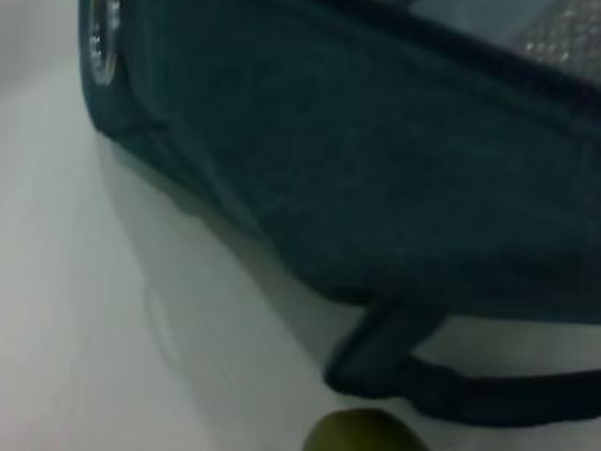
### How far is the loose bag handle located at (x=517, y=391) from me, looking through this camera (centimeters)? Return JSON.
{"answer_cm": 26.0}

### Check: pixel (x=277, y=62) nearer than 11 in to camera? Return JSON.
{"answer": true}

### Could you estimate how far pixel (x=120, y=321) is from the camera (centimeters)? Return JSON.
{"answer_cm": 26.6}

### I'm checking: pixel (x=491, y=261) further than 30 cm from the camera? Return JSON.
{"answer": false}

